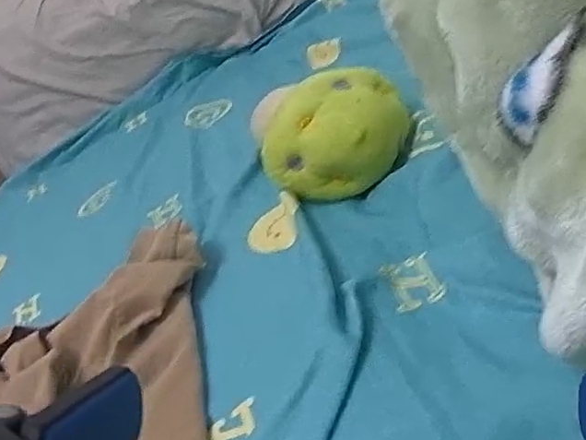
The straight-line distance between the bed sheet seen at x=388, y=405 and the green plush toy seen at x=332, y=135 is 26.1 cm.
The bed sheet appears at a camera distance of 39.6 cm.
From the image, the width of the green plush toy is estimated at 13.8 cm.
